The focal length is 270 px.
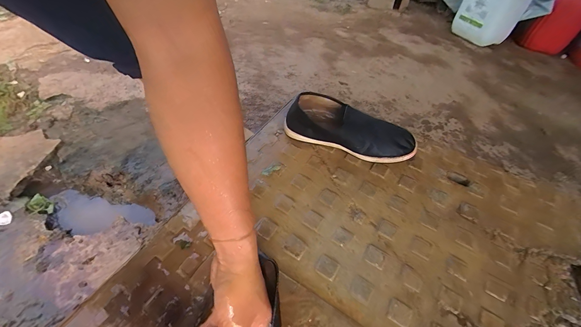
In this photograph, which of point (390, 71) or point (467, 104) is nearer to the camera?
point (467, 104)

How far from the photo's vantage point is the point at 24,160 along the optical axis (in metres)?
0.762

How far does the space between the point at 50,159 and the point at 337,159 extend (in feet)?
2.707

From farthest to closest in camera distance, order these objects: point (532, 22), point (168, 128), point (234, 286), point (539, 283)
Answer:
1. point (532, 22)
2. point (539, 283)
3. point (234, 286)
4. point (168, 128)

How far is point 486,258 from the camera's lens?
0.405m

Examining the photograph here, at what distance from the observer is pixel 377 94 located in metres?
1.095

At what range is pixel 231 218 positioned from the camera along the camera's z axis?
0.905ft

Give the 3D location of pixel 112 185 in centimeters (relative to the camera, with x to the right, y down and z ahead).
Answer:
(-51.3, 6.4, 77.7)

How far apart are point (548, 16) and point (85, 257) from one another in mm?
1813

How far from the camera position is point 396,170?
19.63 inches

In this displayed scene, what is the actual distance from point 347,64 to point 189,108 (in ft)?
3.884

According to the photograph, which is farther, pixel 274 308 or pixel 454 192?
pixel 454 192

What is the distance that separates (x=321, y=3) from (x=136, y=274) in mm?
2443

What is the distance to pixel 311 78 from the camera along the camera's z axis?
47.16 inches

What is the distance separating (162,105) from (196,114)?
0.032 metres

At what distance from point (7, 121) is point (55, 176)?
0.304m

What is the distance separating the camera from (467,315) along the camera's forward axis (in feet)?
1.168

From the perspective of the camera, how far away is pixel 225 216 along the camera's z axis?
27.3 cm

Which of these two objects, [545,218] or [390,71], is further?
[390,71]

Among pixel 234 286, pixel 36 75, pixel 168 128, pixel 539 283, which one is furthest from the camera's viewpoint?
pixel 36 75

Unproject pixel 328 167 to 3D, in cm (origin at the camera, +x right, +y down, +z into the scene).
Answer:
(7.2, 0.8, 50.7)

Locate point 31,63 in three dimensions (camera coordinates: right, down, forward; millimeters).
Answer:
(-1003, -387, 1042)

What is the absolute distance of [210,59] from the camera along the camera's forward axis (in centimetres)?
22.6
